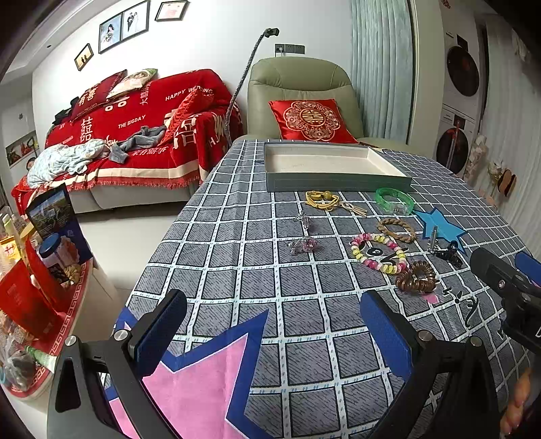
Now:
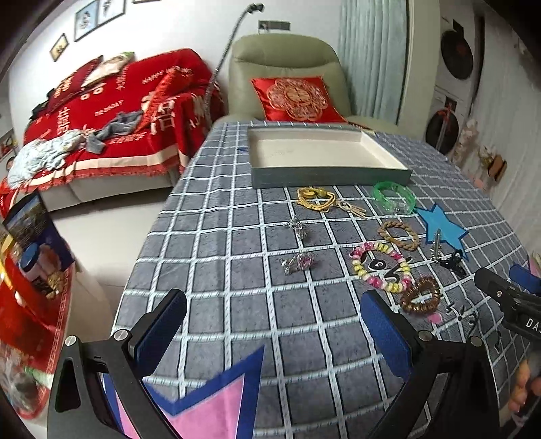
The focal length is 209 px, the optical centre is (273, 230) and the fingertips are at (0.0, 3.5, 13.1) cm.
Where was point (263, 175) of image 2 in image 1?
[277, 179]
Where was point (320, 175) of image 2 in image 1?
[327, 181]
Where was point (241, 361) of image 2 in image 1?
[247, 322]
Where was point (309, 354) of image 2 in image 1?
[309, 318]
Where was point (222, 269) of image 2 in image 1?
[237, 250]
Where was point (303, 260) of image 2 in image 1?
[307, 244]
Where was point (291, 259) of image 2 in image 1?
[297, 243]
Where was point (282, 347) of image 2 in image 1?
[284, 311]
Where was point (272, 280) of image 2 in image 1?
[280, 258]
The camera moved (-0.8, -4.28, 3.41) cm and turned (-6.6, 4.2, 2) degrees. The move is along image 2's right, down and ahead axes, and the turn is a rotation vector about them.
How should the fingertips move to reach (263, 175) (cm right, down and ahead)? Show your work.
In image 1: (277, 179)
Lens distortion: small
Corrected for the turn = (277, 179) rotated by (6.6, -4.2, -2) degrees = (259, 153)
Parallax in y = 153 − 175 = -22 px
Pixels from centre = 153 − 230 = -77 px
Depth = (focal length × move down − pixels from centre × move ahead) / parallax = (209 × (-4.28) − (-77) × 3.41) / (-22) = (-894.52 − (-262.57)) / (-22) = -631.95 / (-22) = 28.7 cm
Right of the camera ≈ -1.3 cm
Down from the camera ≈ -7.9 cm
From the fingertips = (right, down, depth) − fingertips = (-1.3, -7.9, 28.7) − (0.0, 3.5, 13.1) = (-1.3, -11.4, 15.6) cm
Between the fingers? no
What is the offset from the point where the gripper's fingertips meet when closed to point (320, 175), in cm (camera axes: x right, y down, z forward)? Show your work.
In image 1: (327, 181)
Lens distortion: small
Corrected for the turn = (327, 181) rotated by (6.6, -4.2, -2) degrees = (310, 154)
Parallax in y = 154 − 175 = -21 px
Pixels from centre = 154 − 230 = -76 px
Depth = (focal length × move down − pixels from centre × move ahead) / parallax = (209 × (-4.28) − (-76) × 3.41) / (-21) = (-894.52 − (-259.16)) / (-21) = -635.36 / (-21) = 30.3 cm
Right of the camera ≈ 7.1 cm
Down from the camera ≈ -8.4 cm
From the fingertips = (right, down, depth) − fingertips = (7.1, -8.4, 30.3) − (0.0, 3.5, 13.1) = (7.1, -11.9, 17.2) cm
Between the fingers? no
